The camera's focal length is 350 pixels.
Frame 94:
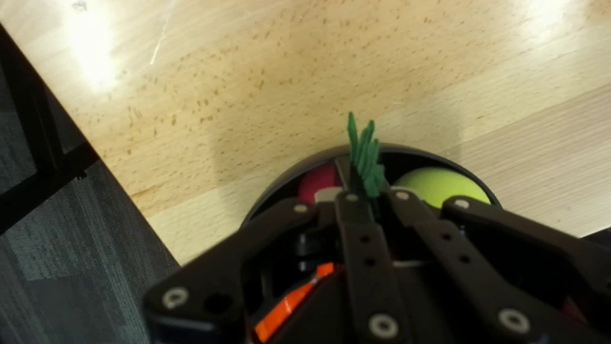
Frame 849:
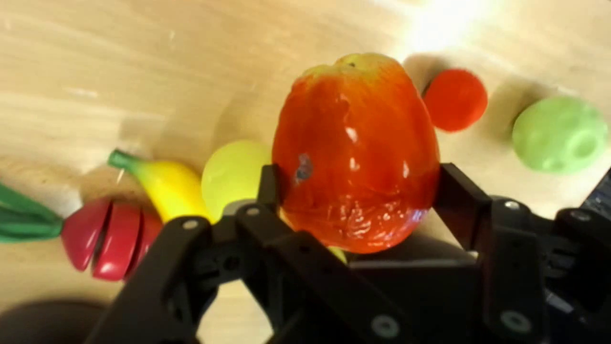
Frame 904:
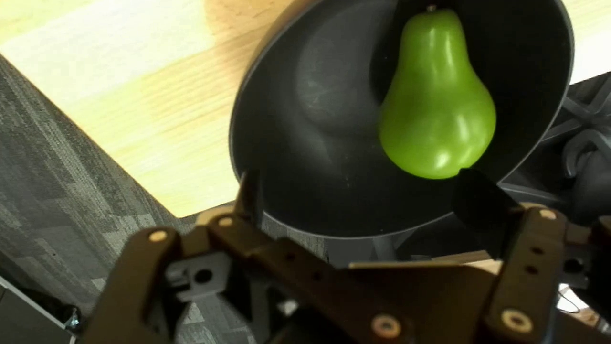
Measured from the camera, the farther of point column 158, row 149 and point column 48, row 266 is point column 48, row 266.
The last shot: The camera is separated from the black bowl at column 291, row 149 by 225 mm.
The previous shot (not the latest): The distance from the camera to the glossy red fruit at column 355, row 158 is 126 mm.
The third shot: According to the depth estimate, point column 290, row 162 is 223 mm from the camera.
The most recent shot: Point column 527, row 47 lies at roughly 178 mm from the camera.
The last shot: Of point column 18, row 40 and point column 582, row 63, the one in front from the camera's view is point column 18, row 40.
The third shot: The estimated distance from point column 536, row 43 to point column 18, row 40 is 266 mm.
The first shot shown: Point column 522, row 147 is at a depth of 245 mm.
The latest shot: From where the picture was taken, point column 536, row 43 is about 172 mm away.
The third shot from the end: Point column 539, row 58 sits 225 mm from the camera.
